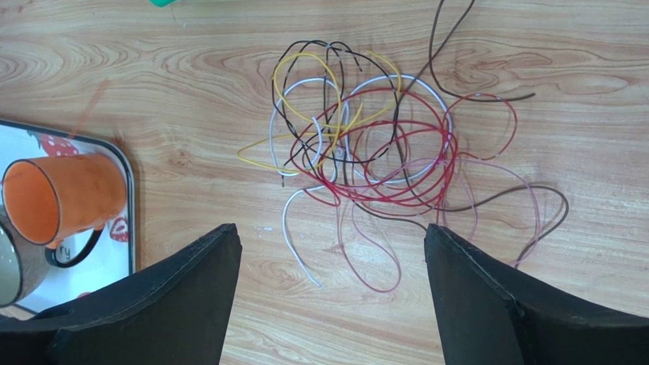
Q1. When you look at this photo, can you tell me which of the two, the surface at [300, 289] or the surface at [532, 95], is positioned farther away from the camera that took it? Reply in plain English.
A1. Of the surface at [300, 289] and the surface at [532, 95], the more remote from the camera is the surface at [300, 289].

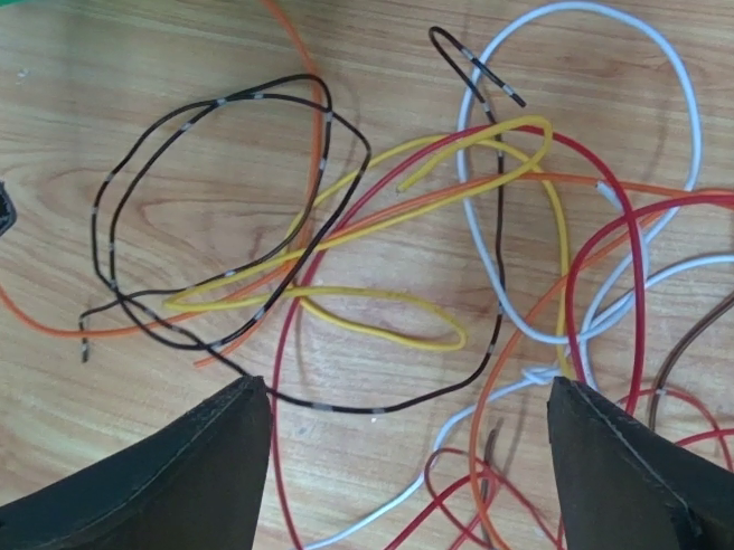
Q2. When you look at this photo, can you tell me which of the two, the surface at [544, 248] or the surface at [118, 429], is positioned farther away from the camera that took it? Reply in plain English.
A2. Of the surface at [544, 248] and the surface at [118, 429], the more remote from the camera is the surface at [118, 429].

